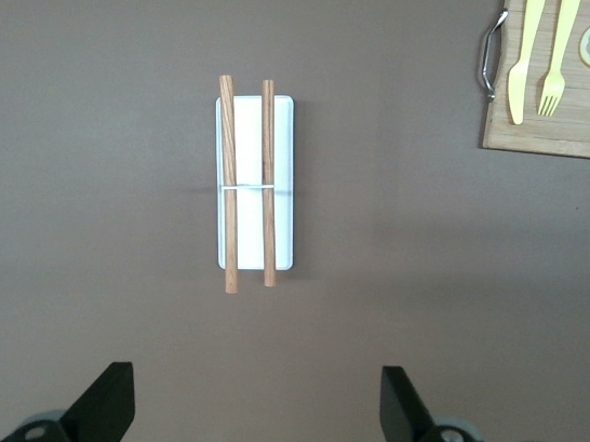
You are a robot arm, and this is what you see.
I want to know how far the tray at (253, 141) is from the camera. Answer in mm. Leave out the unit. 546
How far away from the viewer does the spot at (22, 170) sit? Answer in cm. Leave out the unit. 59.3
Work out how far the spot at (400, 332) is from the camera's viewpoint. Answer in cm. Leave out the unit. 61.0
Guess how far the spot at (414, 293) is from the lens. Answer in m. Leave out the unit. 0.604
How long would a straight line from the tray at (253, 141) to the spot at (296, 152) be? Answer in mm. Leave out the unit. 70
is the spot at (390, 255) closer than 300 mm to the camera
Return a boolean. False
